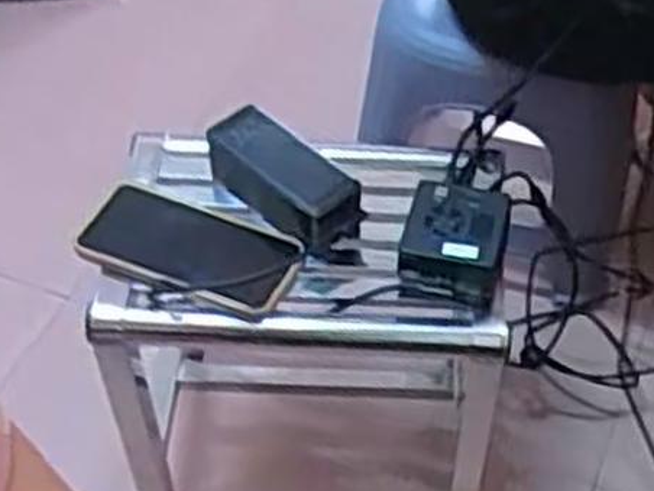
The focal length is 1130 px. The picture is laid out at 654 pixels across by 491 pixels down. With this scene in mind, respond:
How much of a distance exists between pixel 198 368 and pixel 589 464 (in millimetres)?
373

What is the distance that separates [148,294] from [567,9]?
0.370 m

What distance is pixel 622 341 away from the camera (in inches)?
44.85

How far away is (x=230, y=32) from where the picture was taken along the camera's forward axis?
1.740 metres

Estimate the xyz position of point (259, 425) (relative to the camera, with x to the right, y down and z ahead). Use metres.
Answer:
(-0.063, 0.168, 1.062)

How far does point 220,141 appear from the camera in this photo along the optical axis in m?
0.845

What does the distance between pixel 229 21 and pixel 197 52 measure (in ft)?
0.257

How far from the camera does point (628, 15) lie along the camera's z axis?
827 millimetres

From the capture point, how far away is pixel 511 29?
0.910 metres

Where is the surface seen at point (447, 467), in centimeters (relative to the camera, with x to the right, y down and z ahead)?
(11.3, 20.8, 105.0)

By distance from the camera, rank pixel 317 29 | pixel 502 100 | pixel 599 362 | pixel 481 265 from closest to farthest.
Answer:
pixel 481 265, pixel 502 100, pixel 599 362, pixel 317 29

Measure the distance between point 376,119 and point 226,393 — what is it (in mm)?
302

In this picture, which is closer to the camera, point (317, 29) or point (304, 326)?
point (304, 326)

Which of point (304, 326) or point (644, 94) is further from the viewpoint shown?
point (644, 94)

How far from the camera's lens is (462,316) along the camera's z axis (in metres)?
0.810

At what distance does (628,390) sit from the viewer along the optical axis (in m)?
1.064

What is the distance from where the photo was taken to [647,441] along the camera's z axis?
1.047 meters

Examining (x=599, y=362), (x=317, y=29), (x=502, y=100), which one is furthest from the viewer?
(x=317, y=29)

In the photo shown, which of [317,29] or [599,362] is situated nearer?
[599,362]

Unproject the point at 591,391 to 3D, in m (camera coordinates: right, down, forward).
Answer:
(0.253, 0.140, 1.069)

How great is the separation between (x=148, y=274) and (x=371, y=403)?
1.153ft

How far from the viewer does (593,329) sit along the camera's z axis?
1144 mm

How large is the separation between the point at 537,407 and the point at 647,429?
106 millimetres
